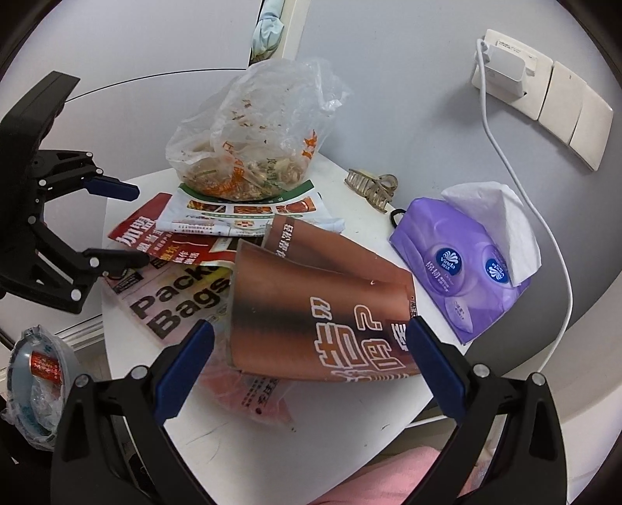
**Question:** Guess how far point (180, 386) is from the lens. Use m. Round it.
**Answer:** 0.07 meters

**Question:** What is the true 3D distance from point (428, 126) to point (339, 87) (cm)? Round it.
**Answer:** 12 centimeters

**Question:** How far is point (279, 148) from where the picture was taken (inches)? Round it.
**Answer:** 9 inches

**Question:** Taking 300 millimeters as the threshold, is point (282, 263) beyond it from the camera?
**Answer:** No

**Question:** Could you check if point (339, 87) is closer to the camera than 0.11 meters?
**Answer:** No

